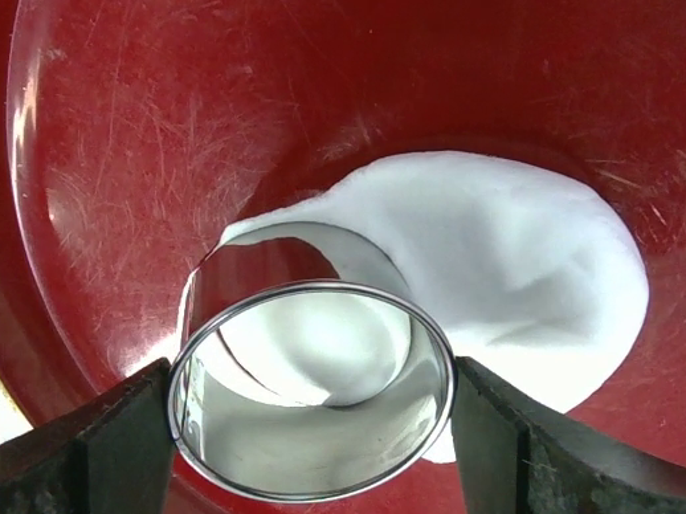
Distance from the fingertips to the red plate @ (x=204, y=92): 0.080 meters.
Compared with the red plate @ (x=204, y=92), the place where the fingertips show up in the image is lower.
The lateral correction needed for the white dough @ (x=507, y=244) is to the right.
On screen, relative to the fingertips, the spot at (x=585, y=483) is lower.
